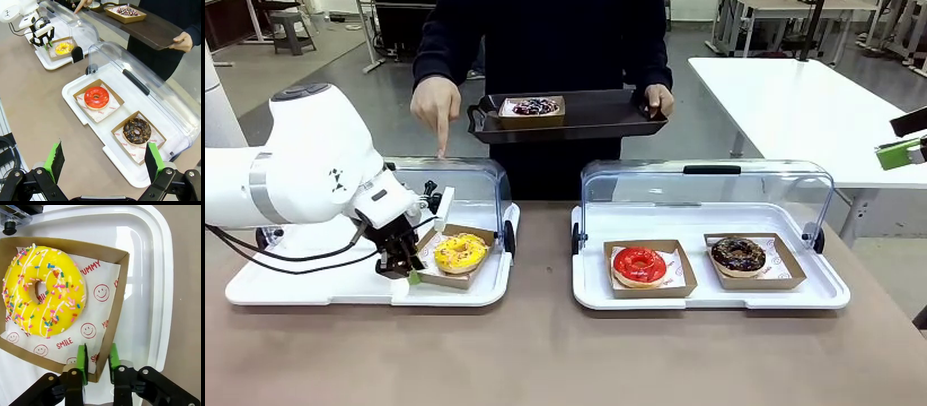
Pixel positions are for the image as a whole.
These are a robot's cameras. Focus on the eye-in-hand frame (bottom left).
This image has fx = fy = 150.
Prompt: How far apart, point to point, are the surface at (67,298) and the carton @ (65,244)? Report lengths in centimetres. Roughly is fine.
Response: Roughly 5 centimetres

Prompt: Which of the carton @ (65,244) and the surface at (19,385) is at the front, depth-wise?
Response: The carton @ (65,244)

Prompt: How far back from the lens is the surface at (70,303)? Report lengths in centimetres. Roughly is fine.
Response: Roughly 13 centimetres

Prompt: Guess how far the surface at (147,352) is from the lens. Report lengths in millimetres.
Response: Roughly 147 millimetres

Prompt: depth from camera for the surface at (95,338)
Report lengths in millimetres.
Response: Roughly 164 millimetres

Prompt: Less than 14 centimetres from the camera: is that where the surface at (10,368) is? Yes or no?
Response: No

